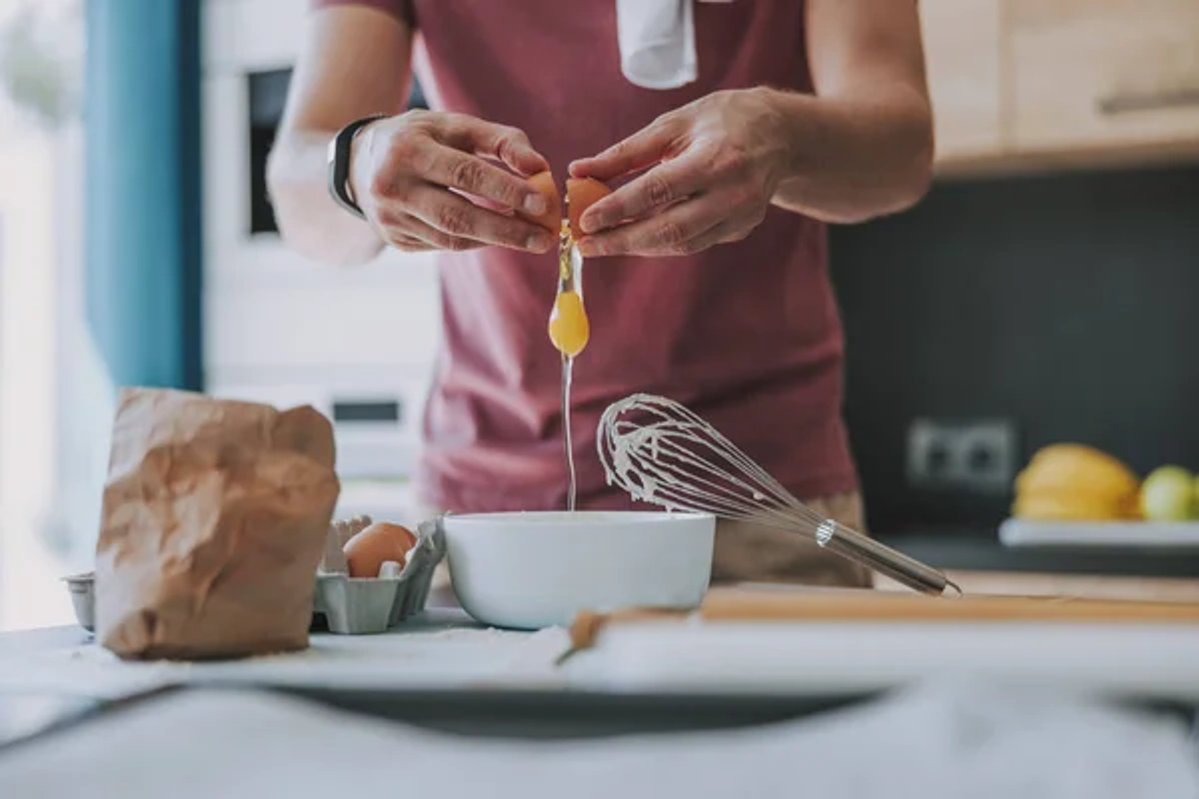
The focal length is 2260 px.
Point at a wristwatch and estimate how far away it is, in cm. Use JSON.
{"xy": [344, 164], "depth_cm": 163.0}
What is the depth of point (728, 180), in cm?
152.1
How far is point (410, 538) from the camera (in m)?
1.442
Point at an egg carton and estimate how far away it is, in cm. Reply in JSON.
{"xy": [334, 586], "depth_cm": 135.1}
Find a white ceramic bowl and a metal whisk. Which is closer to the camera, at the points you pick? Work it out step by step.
White ceramic bowl: at (576, 564), depth ≈ 135.4 cm
Metal whisk: at (726, 482), depth ≈ 174.8 cm
Depths: 135.4 < 174.8
Closer: white ceramic bowl
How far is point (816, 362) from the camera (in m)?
1.800
